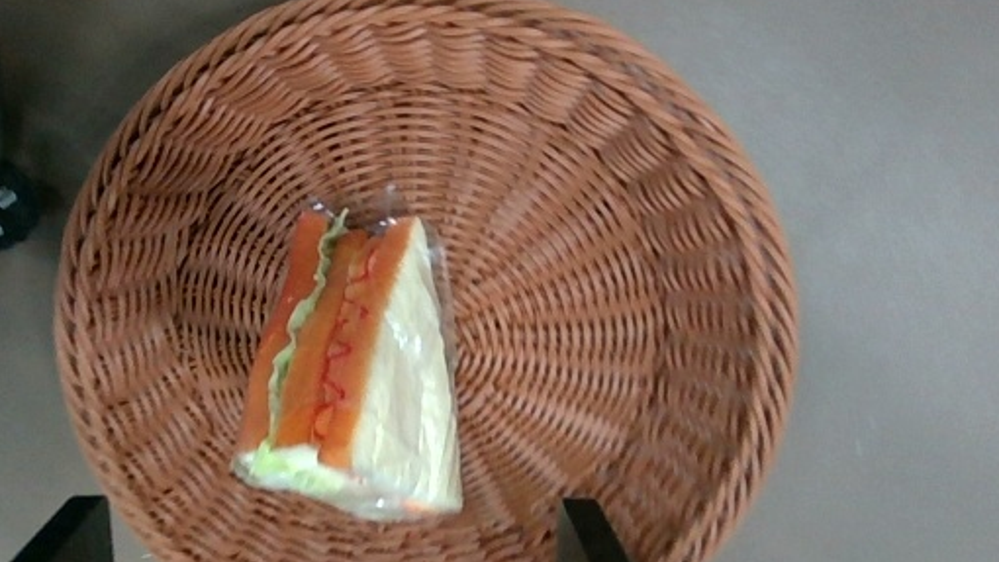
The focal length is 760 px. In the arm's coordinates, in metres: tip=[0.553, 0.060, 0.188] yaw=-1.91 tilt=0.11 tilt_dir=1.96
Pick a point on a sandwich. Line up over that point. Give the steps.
Sandwich: at (355, 371)
Going straight down, the gripper lands at: (380, 364)
Gap right in the image ≈ -0.008 m
Gap up in the image ≈ -0.002 m
Image right, in the arm's axes = (cos(yaw), sin(yaw)) = (cos(-1.91), sin(-1.91)) = (-0.333, -0.943)
Image up, in the arm's axes = (-sin(yaw), cos(yaw)) = (0.943, -0.333)
Move = gap right × image right + gap up × image up = -0.008 × (-0.333, -0.943) + (-0.002) × (0.943, -0.333) = (0.001, 0.008) m
New position = tip + move = (0.553, 0.060) + (0.001, 0.008) = (0.554, 0.068) m
Distance to move = √(0.001² + 0.008²) = 0.008 m
Lined up to begin with (within 0.02 m)? 0.008 < 0.02, so yes
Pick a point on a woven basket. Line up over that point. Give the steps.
Woven basket: at (627, 220)
Going straight down, the gripper lands at: (380, 364)
Gap right in the image ≈ 0.096 m
Gap up in the image ≈ 0.031 m
Image right, in the arm's axes = (cos(yaw), sin(yaw)) = (cos(-1.91), sin(-1.91)) = (-0.333, -0.943)
Image up, in the arm's axes = (-sin(yaw), cos(yaw)) = (0.943, -0.333)
Move = gap right × image right + gap up × image up = 0.096 × (-0.333, -0.943) + 0.031 × (0.943, -0.333) = (-0.003, -0.101) m
New position = tip + move = (0.553, 0.060) + (-0.003, -0.101) = (0.550, -0.041) m
Distance to move = √((-0.003)² + (-0.101)²) = 0.101 m
Lined up to begin with (within 0.02 m)? 0.101 ≥ 0.02, so no
